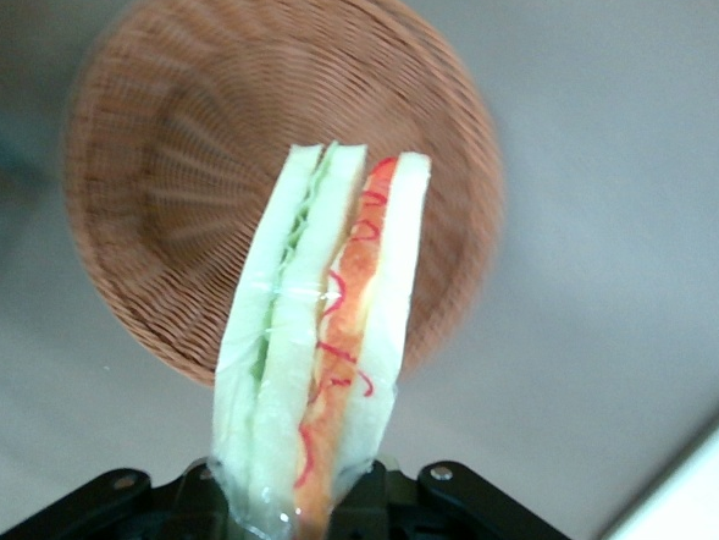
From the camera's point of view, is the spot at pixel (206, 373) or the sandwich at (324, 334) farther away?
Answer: the spot at pixel (206, 373)
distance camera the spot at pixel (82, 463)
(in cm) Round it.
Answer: approximately 46 cm
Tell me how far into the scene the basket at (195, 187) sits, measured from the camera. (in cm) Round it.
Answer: approximately 36 cm
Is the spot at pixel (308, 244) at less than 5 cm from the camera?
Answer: no
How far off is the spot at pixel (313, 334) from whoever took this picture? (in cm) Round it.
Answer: approximately 11 cm
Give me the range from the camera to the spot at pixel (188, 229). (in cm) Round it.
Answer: approximately 37 cm
